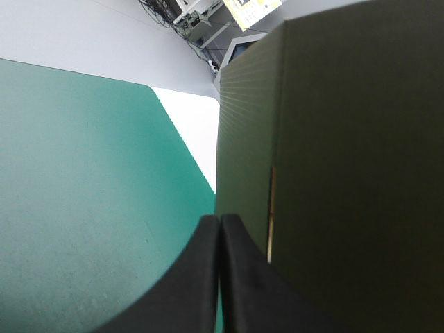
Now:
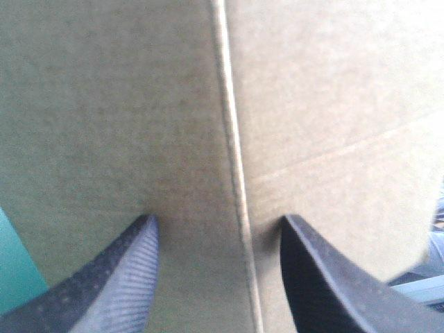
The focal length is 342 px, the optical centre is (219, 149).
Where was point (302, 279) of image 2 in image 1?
on the gripper
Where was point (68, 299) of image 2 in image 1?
on the gripper
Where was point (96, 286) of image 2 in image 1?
on the gripper
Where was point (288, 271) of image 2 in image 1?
on the gripper
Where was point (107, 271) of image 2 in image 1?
on the gripper
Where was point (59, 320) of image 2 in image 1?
on the gripper
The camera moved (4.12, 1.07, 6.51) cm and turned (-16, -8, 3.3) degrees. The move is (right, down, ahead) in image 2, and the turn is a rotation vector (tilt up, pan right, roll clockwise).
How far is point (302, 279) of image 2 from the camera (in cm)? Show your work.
Match in image 1: it moves with the camera, so can't triangulate
Depth ~ 9.6 cm
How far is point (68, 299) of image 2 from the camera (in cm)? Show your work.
Match in image 1: it moves with the camera, so can't triangulate
Depth ~ 6.9 cm
